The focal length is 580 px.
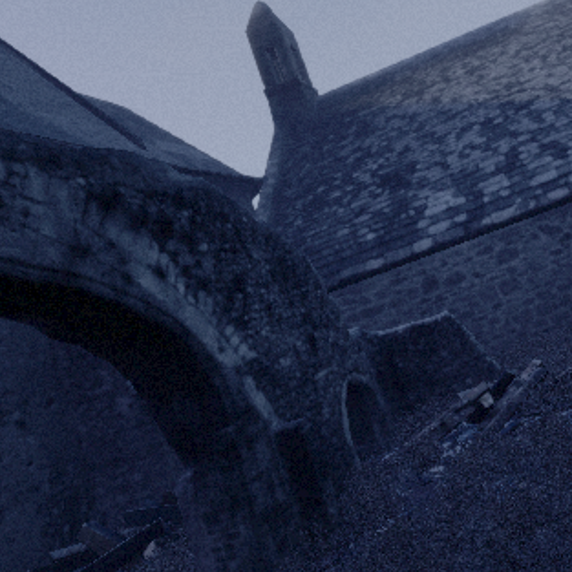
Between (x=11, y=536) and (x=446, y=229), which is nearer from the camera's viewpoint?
(x=11, y=536)

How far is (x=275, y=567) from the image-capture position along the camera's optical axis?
21.0 feet

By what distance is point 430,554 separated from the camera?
17.7 feet

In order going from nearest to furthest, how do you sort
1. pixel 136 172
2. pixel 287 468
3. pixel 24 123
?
pixel 136 172, pixel 287 468, pixel 24 123

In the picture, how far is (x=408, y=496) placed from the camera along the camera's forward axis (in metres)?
7.28

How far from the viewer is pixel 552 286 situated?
1158cm

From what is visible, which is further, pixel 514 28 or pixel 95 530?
pixel 514 28

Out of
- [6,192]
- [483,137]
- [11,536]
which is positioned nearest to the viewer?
[6,192]

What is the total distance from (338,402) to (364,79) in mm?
13502

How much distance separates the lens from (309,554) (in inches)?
263

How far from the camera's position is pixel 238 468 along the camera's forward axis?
252 inches

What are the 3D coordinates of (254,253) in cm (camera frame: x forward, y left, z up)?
(780, 36, 47)

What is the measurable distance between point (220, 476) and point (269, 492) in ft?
1.89

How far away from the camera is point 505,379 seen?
894 cm

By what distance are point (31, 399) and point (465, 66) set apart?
13.6 meters

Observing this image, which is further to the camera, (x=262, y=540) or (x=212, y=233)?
(x=212, y=233)

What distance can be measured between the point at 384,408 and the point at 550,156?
266 inches

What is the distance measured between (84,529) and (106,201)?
590 centimetres

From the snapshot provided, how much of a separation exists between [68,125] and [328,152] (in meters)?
6.72

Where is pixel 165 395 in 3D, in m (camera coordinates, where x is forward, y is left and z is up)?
(6.60, 1.15, -1.04)

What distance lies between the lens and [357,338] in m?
9.94

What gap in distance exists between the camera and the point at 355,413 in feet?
32.4

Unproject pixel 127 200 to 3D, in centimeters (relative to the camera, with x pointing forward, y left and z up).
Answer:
(599, 149, 88)
